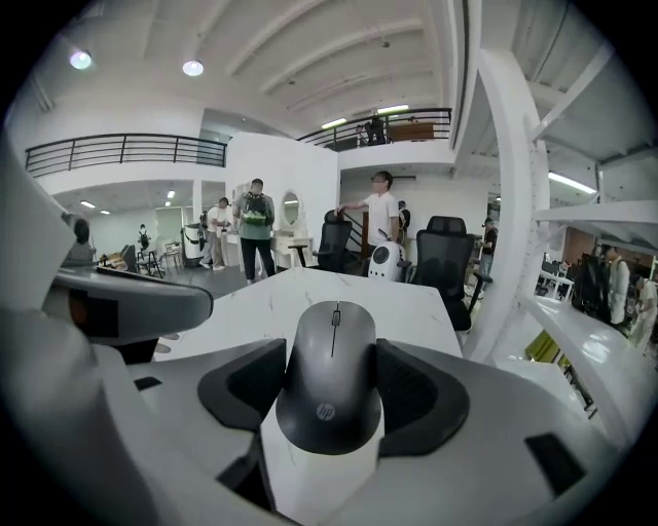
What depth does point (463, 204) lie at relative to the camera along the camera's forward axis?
2.797m

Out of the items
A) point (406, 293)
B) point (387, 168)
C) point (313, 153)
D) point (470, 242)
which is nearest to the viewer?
point (406, 293)

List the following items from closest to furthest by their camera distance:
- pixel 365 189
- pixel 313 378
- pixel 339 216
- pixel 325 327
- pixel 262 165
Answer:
pixel 313 378 < pixel 325 327 < pixel 339 216 < pixel 262 165 < pixel 365 189

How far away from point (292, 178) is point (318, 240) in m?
1.140

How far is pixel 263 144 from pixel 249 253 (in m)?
2.296

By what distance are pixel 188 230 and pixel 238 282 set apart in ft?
6.597

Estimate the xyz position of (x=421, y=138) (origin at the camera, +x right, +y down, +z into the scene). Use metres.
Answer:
(1.775, -2.509, 2.300)

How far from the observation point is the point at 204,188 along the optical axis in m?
3.397

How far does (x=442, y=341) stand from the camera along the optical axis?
0.931 feet

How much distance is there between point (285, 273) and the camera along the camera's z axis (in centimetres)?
72.5

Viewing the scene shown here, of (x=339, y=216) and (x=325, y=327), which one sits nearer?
(x=325, y=327)

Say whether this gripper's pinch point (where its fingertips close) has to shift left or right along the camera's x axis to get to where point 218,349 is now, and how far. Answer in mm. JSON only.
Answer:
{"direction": "left", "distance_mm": 225}

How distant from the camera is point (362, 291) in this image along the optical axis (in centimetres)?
54.7

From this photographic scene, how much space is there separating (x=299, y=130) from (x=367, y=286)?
7193 millimetres

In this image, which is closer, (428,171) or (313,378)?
(313,378)

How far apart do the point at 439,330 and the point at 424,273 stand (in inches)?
41.82

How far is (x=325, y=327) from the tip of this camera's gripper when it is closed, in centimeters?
1.7

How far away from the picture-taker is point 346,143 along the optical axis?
3213 millimetres

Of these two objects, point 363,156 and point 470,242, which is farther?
point 363,156

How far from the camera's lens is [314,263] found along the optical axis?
2152 mm

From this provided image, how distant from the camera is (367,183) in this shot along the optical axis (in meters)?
3.785

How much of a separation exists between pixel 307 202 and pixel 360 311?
2.425m

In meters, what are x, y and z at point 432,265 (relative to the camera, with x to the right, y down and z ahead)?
(0.871, -0.003, 1.200)

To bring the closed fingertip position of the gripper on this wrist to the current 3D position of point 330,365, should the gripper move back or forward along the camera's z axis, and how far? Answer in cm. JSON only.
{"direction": "back", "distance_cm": 2.8}

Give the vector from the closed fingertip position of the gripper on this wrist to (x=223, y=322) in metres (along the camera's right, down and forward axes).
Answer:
(-0.274, 0.095, 0.246)

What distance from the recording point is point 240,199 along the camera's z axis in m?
1.862

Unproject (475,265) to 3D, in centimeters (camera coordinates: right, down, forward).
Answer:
(320.9, -0.8, 272.7)
